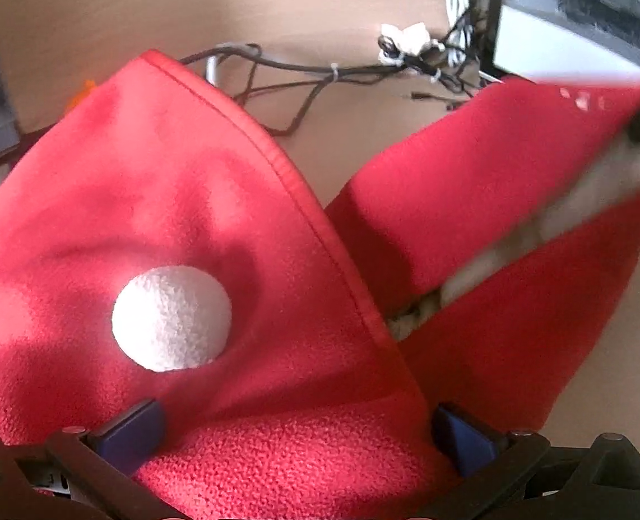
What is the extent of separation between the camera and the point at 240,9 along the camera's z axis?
356mm

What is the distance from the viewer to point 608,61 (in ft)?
1.03

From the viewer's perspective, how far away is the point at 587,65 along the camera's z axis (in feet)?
1.12

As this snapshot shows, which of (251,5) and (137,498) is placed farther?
(251,5)

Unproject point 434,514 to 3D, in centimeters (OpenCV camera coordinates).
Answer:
(2.0, 4.2, 5.8)

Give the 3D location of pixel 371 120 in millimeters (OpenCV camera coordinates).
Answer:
(50, -136, 388)

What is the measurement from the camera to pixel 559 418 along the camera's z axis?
0.19m

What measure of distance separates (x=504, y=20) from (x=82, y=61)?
17.95 inches

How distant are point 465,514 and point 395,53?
1.577ft

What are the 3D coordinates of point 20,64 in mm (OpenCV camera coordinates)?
(-262, -185, 270)

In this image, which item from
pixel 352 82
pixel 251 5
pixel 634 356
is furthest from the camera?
pixel 352 82

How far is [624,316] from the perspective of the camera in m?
0.23

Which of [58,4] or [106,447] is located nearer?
[106,447]

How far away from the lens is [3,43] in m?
0.25

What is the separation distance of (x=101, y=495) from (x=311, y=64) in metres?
0.46

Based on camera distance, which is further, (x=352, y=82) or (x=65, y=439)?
(x=352, y=82)

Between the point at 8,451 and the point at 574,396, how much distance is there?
9.93 inches

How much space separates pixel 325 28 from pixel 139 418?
0.44 meters

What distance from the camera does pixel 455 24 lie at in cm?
45.5

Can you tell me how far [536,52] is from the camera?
391mm

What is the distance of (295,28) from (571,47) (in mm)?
300

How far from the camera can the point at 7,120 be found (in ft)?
0.66

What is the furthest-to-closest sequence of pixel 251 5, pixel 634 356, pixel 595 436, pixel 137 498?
pixel 251 5, pixel 634 356, pixel 595 436, pixel 137 498
